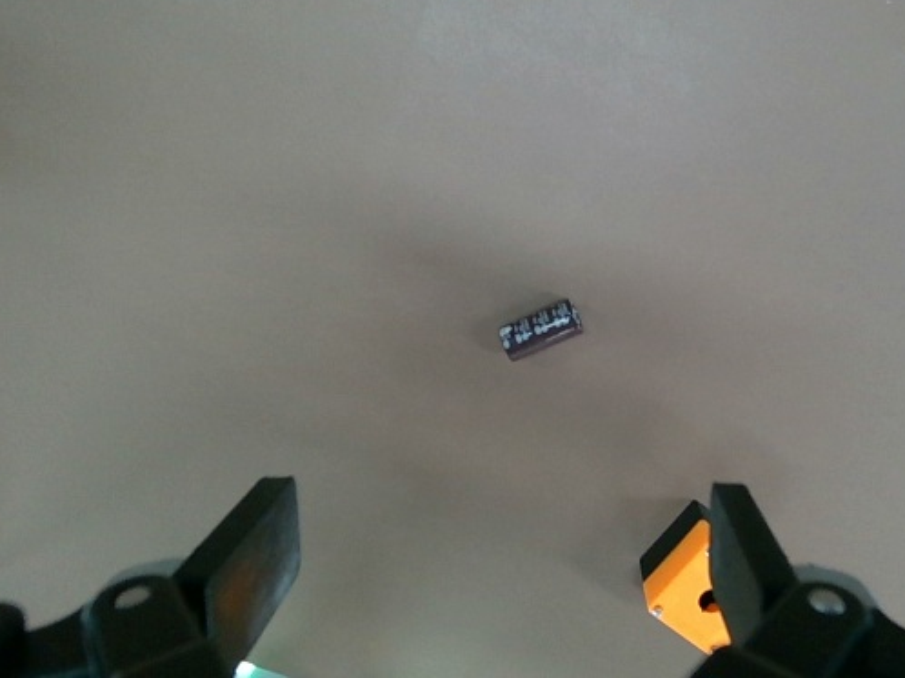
1. From the jaws, how far left or right is the small black component?
Right by 0.3 centimetres.
2. Please report the distance between the lens and the small black component.
55.1 centimetres.
